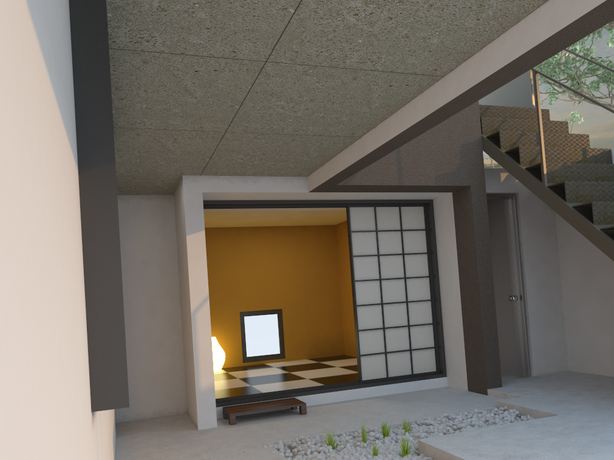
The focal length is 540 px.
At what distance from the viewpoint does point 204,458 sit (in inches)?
140

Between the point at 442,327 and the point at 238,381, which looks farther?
the point at 238,381

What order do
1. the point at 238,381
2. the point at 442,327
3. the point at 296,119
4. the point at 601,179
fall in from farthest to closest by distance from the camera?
1. the point at 238,381
2. the point at 442,327
3. the point at 601,179
4. the point at 296,119

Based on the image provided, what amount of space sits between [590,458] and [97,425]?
8.46 feet

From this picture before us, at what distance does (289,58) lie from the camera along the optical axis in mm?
2628

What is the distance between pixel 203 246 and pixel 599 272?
3953mm

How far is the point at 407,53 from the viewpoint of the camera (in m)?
2.66

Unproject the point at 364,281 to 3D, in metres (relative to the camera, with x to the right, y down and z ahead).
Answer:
(0.60, 0.55, 5.63)

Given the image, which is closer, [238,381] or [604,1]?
[604,1]

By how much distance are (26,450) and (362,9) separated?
6.90 feet

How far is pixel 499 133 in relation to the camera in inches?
205

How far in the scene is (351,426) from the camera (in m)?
4.18

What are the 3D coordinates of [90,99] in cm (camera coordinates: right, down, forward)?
(-65, -39, 166)

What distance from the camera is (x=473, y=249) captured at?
17.2 feet

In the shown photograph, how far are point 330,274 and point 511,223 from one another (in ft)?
10.6

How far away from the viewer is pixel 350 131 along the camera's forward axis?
3814 millimetres

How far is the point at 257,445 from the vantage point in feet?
12.5

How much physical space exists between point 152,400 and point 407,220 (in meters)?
3.24

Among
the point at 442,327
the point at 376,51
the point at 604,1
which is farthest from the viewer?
the point at 442,327

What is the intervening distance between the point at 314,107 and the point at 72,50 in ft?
5.89

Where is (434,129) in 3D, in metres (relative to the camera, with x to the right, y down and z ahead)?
(1.22, -0.95, 5.24)

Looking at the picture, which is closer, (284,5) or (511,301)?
(284,5)

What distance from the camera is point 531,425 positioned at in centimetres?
362
